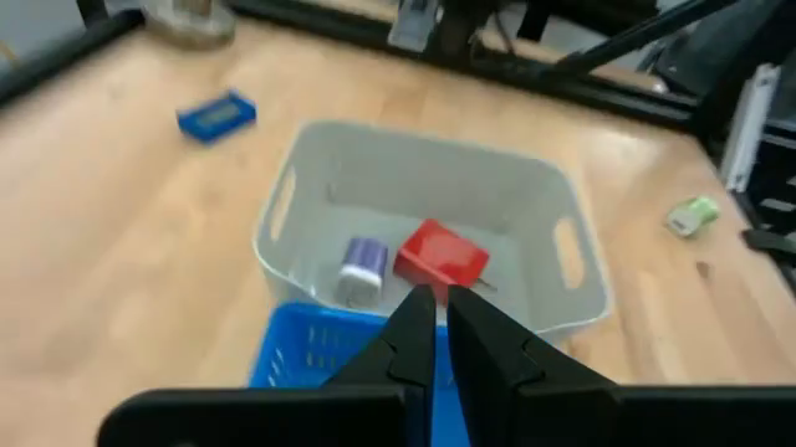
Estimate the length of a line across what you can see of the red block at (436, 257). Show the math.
Physical size ≈ 5.7 cm
Edge pixels: (408, 238), (474, 285)
Size in pixels = √((474 − 408)² + (285 − 238)²) = 81 px
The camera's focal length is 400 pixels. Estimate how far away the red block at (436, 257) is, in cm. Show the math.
Distance = focal length × physical size ÷ size in pixels = 400 × 5.7 ÷ 81 = 28.1 cm
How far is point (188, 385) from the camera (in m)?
0.227
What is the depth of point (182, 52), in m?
0.449
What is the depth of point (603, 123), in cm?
51.9
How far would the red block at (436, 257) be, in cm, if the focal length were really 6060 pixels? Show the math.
Distance = focal length × physical size ÷ size in pixels = 6060 × 5.7 ÷ 81 = 426.4 cm
